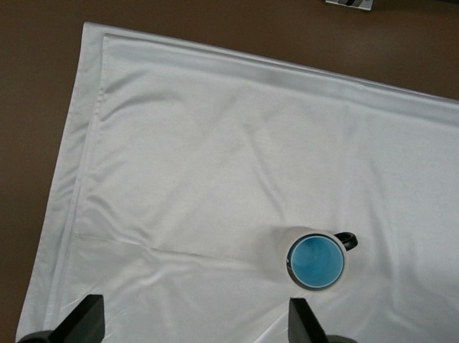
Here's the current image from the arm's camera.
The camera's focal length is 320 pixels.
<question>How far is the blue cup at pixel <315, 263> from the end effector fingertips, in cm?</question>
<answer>34.8 cm.</answer>
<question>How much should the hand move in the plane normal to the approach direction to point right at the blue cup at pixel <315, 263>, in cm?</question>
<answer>Right 15.8 cm, down 7.0 cm.</answer>
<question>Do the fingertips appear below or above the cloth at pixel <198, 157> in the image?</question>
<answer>Below.</answer>
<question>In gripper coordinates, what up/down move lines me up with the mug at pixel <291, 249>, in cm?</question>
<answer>Down 4.5 cm.</answer>
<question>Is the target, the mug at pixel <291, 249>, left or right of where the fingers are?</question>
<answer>Right.</answer>
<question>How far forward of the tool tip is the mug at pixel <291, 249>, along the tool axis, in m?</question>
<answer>0.290 m.</answer>
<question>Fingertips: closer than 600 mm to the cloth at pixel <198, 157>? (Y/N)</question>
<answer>Y.</answer>
